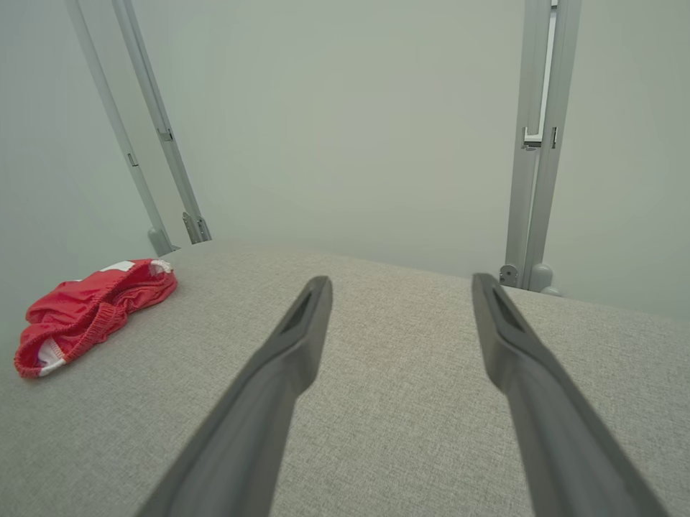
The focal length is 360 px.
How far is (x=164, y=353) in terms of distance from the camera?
15.14 inches

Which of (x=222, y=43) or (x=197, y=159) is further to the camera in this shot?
(x=197, y=159)

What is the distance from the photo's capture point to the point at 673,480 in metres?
0.191

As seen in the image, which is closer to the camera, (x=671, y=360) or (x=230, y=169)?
(x=671, y=360)

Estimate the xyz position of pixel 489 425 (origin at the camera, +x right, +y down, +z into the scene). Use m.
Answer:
(0.105, 0.122, 0.248)

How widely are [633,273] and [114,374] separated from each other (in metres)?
0.765

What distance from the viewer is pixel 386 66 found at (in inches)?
25.51

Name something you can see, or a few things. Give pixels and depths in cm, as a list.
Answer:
- garment [90, 309]: 42.1 cm

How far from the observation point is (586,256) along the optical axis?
1.976 feet

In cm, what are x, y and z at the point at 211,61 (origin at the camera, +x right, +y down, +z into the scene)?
(-31.8, -47.3, 87.8)

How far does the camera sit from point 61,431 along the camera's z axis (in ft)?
1.058

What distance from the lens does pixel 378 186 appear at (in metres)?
0.774

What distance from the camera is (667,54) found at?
42.1cm

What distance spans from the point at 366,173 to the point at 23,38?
78.6 cm

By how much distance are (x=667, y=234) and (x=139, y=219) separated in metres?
1.241

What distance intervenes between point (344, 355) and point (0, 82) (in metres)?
0.954

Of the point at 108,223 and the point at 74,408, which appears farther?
the point at 108,223

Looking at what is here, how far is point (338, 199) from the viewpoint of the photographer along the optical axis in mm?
856
